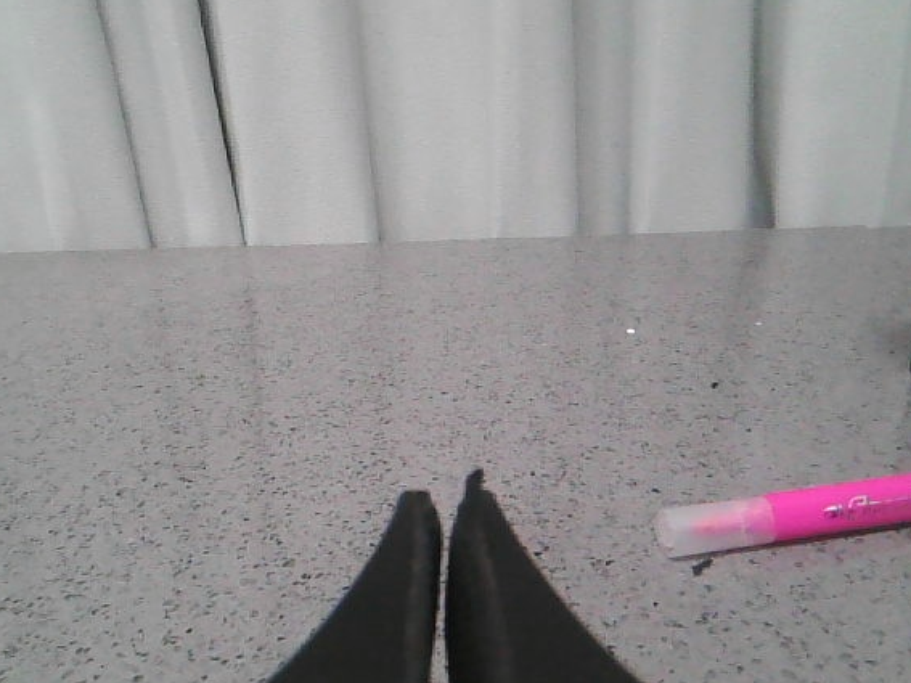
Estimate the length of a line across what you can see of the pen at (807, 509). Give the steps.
Actual span ≈ 1.6 cm
Opposite edges: (805, 489), (812, 538)
Span in pixels = √((812 - 805)² + (538 - 489)²) = 49 px
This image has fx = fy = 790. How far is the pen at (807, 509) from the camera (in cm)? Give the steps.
Depth = focal length · actual span / span in pixels = 790 · 1.6 / 49 = 25.8 cm
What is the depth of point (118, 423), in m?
0.364
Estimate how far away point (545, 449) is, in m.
0.326
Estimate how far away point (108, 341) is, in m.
0.461
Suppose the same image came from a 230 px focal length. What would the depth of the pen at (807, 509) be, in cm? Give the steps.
Depth = focal length · actual span / span in pixels = 230 · 1.6 / 49 = 7.5 cm
